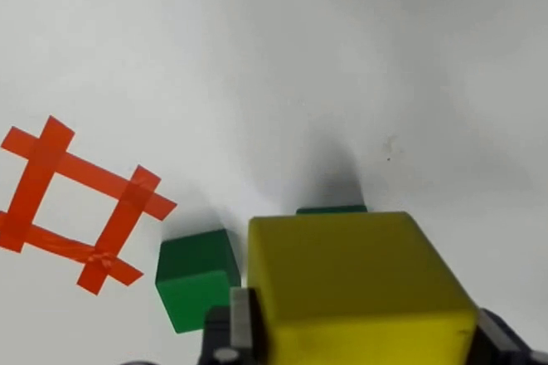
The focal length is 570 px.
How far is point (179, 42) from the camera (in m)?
0.335
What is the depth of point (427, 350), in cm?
13.9
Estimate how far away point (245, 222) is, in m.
0.410
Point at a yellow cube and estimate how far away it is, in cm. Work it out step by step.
Location: (361, 273)
Edges: (265, 334), (473, 334)
Size in pixels = 473 − 265 = 208 px
Real size ≈ 5.1 cm
Distance = focal length × real size / size in pixels = 570 × 5.1 / 208 = 14.0 cm
